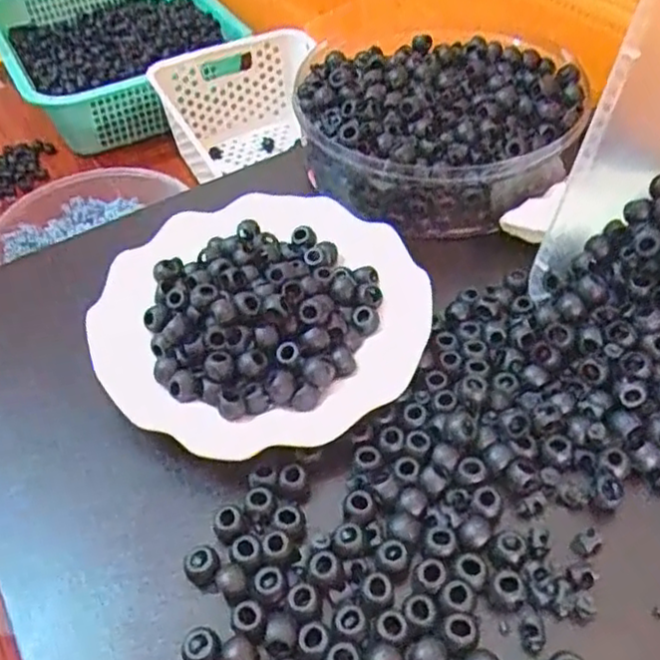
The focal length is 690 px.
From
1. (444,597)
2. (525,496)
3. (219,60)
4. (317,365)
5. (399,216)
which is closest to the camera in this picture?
(444,597)

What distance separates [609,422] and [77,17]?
109.0 centimetres

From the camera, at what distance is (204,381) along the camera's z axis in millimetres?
354

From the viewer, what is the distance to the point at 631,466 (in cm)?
32.4

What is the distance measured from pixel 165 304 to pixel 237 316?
5.0cm

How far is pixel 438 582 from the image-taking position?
11.43 inches

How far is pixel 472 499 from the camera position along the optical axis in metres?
0.317

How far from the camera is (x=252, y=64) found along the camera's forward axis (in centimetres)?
86.7

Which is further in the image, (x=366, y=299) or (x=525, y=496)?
(x=366, y=299)

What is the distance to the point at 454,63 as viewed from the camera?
474mm

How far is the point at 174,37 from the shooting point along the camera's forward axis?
94.5cm

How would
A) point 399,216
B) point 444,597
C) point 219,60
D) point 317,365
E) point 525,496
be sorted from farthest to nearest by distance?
point 219,60
point 399,216
point 317,365
point 525,496
point 444,597

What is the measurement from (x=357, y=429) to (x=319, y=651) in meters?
0.104

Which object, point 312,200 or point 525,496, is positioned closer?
point 525,496

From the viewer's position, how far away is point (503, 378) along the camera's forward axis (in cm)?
36.0

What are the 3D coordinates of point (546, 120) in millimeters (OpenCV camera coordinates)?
(136, -132, 433)

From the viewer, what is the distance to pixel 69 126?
95.2 cm

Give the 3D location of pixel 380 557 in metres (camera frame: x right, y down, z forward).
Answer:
(0.022, 0.098, 0.301)

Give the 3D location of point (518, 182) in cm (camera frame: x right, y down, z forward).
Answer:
(11.6, -9.0, 42.3)

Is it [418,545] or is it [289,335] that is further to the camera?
[289,335]

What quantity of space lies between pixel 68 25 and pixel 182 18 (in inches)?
12.05

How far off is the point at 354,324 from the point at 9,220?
568 millimetres

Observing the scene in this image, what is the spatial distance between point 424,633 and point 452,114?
1.004 feet
